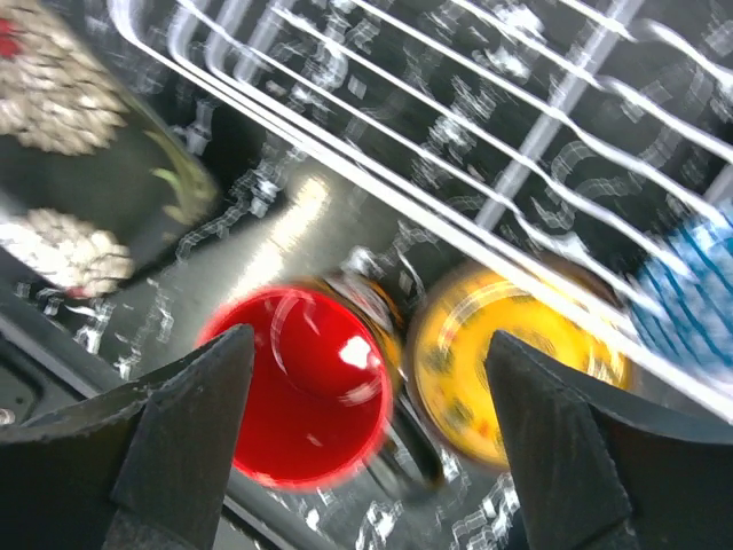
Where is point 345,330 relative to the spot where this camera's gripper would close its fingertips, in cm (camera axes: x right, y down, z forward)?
(-1.6, 1.5, 15.5)

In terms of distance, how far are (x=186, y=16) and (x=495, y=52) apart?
22.3cm

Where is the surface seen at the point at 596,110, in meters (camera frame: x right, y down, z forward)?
(0.147, -0.111, 0.291)

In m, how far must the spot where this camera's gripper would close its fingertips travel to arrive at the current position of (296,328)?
0.165

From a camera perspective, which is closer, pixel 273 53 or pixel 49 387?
pixel 273 53

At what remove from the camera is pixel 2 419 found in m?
0.375

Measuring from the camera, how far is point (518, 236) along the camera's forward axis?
30.5cm

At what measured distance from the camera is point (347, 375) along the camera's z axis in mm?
306

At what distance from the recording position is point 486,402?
31.6 centimetres

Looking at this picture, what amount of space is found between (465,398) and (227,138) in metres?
0.255

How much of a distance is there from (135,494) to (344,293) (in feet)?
0.541

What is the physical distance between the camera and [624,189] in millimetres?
293

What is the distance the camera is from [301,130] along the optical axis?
31.9cm

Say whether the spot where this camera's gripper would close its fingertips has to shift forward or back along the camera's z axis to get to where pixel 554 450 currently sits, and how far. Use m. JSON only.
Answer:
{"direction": "back", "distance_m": 0.056}

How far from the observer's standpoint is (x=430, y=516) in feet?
1.099

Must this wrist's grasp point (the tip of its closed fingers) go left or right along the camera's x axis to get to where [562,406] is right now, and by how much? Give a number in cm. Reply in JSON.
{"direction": "right", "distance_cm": 4.0}

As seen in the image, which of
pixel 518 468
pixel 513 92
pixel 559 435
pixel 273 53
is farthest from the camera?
pixel 273 53

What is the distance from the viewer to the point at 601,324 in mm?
302

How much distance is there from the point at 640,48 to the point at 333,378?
29.3 cm

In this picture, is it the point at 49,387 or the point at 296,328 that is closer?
the point at 296,328

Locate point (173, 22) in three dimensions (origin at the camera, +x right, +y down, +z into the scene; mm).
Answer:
(-145, -189, 325)

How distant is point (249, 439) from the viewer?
24.3 cm

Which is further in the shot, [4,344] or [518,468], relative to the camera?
[4,344]

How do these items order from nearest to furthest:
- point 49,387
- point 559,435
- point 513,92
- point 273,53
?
1. point 559,435
2. point 513,92
3. point 273,53
4. point 49,387

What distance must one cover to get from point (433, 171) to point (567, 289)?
122mm

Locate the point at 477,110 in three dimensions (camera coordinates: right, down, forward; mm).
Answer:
(71, -114, 301)

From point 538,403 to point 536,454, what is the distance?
0.040 ft
